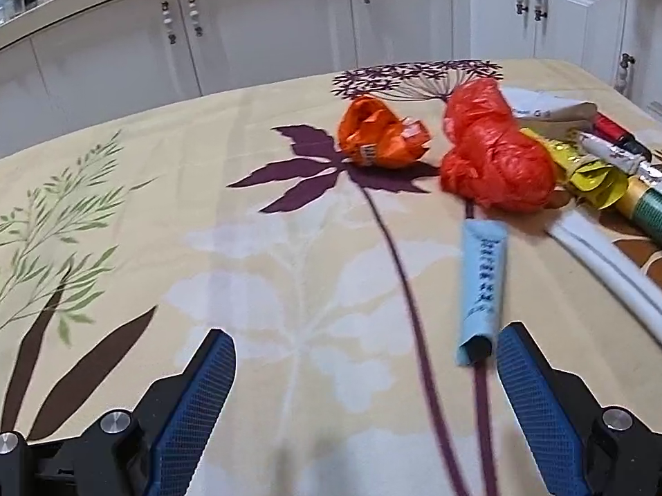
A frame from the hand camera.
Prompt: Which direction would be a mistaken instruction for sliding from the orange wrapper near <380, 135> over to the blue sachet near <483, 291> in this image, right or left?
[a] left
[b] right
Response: [a]

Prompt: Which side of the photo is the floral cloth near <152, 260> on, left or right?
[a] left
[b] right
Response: [a]

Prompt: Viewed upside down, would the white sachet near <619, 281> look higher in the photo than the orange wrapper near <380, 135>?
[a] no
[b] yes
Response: [b]

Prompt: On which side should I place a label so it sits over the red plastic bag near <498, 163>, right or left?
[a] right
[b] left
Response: [a]

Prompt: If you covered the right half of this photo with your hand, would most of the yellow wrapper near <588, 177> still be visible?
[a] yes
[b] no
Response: [b]

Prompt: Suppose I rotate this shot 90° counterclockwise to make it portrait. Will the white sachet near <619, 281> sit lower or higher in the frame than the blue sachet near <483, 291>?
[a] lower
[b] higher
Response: [b]

